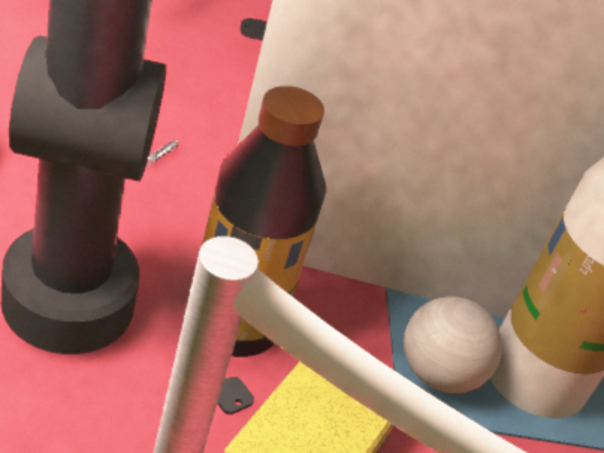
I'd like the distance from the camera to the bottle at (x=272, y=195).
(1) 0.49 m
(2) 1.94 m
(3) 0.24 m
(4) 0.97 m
1

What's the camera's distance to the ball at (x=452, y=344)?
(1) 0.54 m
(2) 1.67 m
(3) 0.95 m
1

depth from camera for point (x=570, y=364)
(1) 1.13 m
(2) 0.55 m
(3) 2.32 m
2

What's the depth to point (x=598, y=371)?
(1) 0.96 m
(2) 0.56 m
2

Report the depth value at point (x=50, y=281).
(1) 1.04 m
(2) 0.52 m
2

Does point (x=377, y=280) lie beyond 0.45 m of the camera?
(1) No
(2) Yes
2

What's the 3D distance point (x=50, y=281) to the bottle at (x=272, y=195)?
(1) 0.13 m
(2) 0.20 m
1

